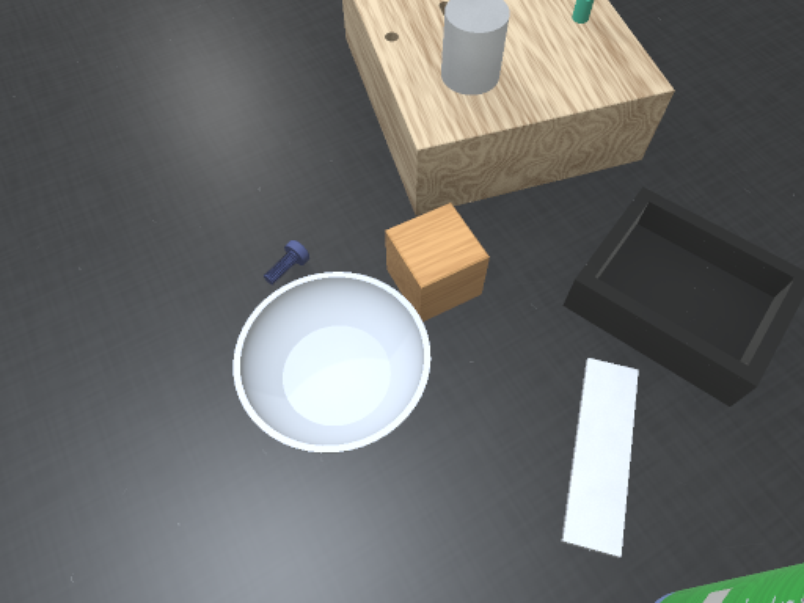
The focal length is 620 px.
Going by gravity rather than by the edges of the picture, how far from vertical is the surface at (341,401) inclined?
90°

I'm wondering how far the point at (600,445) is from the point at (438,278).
4.5 inches

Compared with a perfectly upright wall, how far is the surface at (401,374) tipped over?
49°

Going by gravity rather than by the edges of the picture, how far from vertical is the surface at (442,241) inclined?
90°

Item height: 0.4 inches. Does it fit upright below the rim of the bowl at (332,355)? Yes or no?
yes

